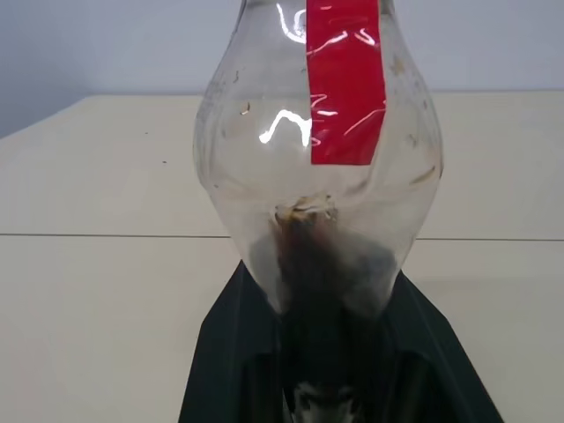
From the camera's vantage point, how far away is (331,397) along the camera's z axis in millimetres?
68

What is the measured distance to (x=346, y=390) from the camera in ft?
0.222

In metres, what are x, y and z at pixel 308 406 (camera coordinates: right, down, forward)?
(0.006, 0.038, 0.068)

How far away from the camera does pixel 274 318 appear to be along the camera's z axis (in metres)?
0.066

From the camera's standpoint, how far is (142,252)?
0.709ft

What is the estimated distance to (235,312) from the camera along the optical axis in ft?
0.218

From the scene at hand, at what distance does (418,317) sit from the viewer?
0.068 m

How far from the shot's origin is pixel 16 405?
0.135 m

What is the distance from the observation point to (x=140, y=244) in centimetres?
22.2

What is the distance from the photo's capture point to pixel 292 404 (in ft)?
0.225

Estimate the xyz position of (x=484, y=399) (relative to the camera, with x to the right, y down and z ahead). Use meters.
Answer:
(0.035, 0.032, 0.058)
